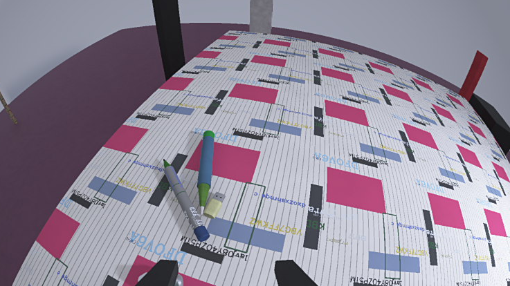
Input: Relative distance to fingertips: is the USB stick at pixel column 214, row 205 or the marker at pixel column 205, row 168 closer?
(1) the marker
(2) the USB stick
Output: 2
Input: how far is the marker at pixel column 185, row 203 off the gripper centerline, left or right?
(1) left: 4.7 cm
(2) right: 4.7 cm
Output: 1
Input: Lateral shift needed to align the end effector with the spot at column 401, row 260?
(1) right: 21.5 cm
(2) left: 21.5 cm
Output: 1
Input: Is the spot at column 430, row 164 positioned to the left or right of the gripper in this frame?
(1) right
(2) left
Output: 1
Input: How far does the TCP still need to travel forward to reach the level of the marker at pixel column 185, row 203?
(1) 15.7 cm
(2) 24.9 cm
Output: 1
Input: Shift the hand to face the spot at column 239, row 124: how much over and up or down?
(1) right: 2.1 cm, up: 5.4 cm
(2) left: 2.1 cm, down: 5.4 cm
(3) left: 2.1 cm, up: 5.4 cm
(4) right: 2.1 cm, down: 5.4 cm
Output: 1
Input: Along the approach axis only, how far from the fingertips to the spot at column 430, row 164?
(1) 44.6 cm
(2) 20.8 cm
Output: 2
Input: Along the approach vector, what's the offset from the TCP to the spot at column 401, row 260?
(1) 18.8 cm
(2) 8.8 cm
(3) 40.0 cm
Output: 2
